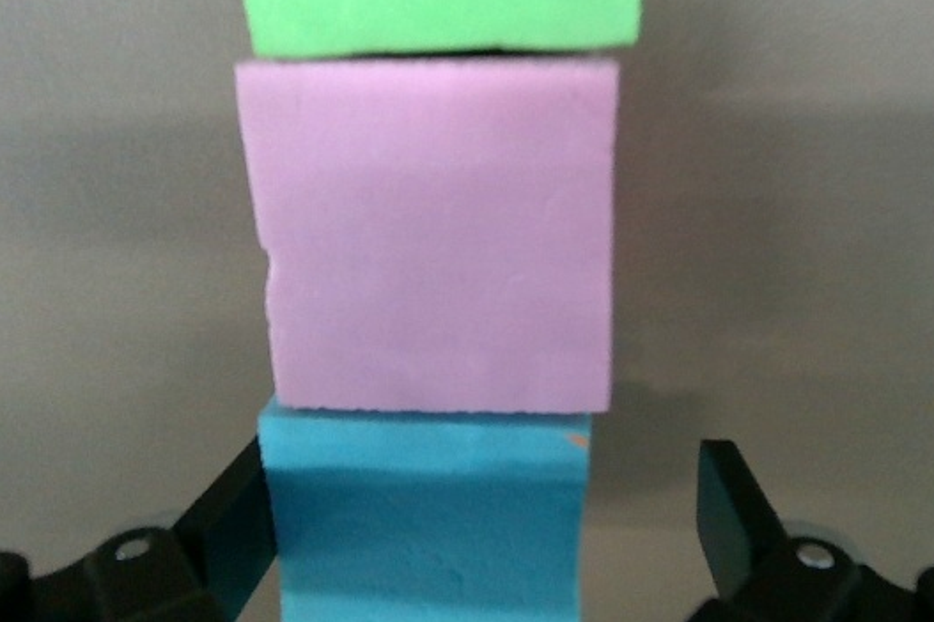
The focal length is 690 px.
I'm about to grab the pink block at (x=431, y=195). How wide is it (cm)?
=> roughly 5.8 cm
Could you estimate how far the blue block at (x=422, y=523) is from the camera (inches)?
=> I'd estimate 5.1 in.
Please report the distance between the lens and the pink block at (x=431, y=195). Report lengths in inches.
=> Roughly 4.4 in.
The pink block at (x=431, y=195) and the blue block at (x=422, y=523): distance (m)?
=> ~0.064 m
